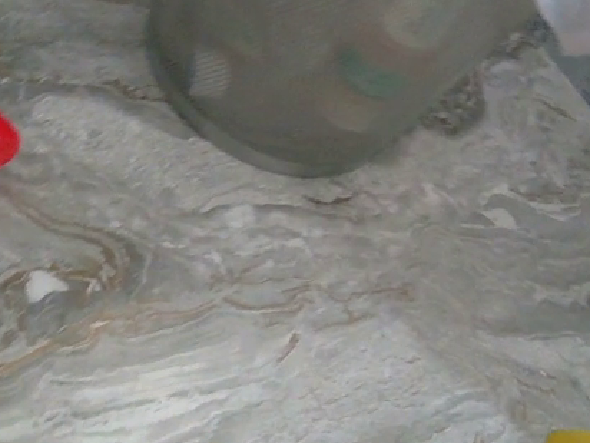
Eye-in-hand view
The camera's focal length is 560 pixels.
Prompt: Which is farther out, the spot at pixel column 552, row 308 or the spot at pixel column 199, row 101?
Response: The spot at pixel column 552, row 308, by depth.

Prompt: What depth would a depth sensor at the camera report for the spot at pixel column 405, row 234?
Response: 43.0 centimeters or so.

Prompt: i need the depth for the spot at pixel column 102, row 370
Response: Its depth is about 29.1 centimeters.

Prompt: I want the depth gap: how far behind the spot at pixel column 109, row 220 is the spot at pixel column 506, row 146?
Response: The spot at pixel column 506, row 146 is 19.9 centimeters farther back.

